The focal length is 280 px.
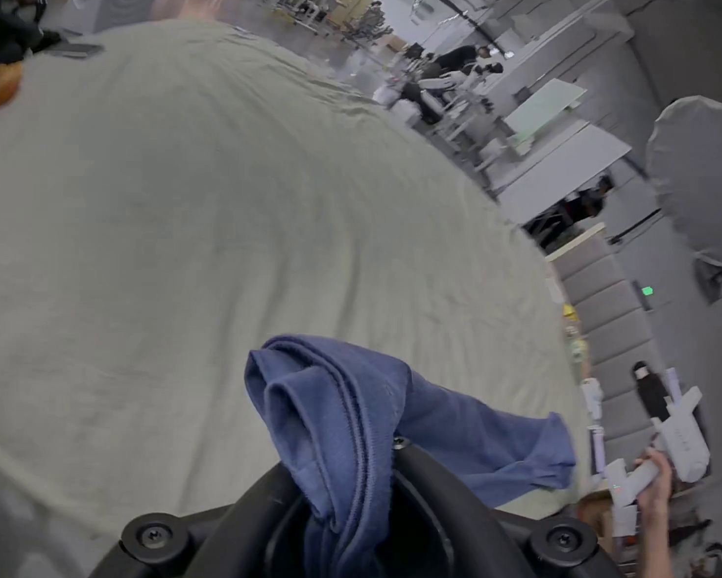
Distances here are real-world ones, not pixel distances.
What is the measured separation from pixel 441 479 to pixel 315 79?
3.001 feet

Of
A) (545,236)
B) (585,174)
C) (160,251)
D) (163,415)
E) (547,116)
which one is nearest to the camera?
(163,415)

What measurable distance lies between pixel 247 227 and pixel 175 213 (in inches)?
3.17

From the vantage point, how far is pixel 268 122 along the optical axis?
0.41 m

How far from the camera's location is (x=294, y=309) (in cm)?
27.2

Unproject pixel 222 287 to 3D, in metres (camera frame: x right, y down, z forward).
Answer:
(-0.127, -0.002, 0.236)

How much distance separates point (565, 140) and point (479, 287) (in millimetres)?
3651

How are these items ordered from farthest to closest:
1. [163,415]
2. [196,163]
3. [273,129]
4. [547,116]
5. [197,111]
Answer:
[547,116] > [273,129] > [197,111] > [196,163] > [163,415]

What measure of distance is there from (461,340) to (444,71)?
14.213 feet

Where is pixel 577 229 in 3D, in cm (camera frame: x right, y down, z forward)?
(316.4, -91.7, 324.8)

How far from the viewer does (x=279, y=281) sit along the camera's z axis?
276mm

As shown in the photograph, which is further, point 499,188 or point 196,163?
point 499,188

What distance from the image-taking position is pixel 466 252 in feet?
1.99

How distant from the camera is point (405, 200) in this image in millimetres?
550

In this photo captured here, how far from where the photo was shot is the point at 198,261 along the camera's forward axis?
23.2 centimetres

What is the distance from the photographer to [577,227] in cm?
324.0

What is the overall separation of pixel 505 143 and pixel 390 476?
4614mm

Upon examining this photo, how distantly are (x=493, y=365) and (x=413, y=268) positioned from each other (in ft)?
0.75

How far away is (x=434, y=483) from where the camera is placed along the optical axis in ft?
0.21

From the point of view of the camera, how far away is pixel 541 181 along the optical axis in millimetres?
2746

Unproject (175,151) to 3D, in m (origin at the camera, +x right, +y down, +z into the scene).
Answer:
(-0.228, -0.173, 0.270)

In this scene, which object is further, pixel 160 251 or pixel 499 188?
pixel 499 188

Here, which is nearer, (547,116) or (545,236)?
(547,116)
